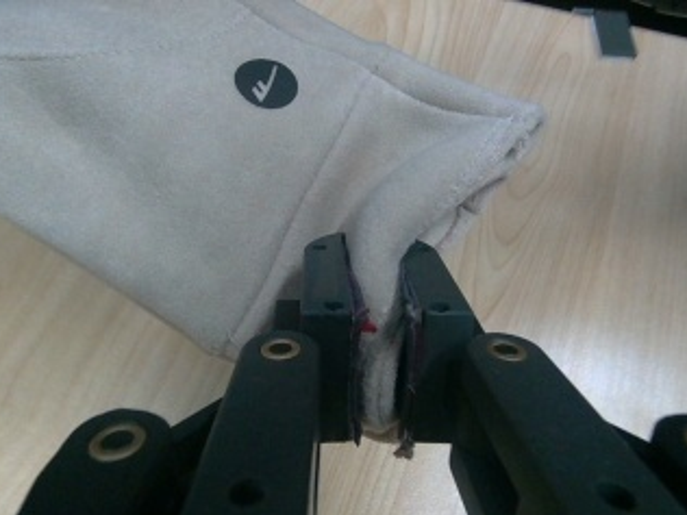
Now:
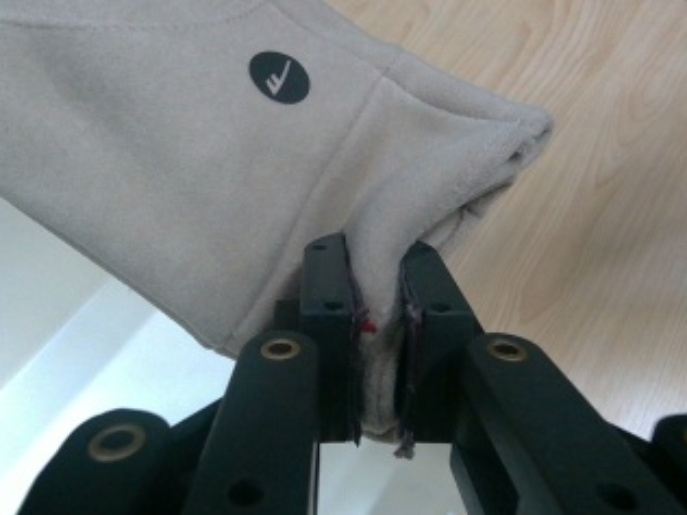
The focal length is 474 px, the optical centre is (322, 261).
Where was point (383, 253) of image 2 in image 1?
moved
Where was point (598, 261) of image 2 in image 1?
hidden
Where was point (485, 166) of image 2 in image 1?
moved
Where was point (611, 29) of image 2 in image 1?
[466, 54]
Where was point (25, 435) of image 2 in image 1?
out of view
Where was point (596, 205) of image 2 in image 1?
hidden
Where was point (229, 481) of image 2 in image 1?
on the gripper
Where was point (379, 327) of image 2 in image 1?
moved
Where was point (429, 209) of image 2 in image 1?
moved
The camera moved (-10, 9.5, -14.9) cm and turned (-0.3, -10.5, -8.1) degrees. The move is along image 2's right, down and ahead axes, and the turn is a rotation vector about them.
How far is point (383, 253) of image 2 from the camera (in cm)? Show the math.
Match in image 1: it moved, so can't triangulate
Depth ≈ 10.0 cm
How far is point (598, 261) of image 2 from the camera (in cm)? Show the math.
Match in image 1: hidden, so can't triangulate
Depth ≈ 31.9 cm
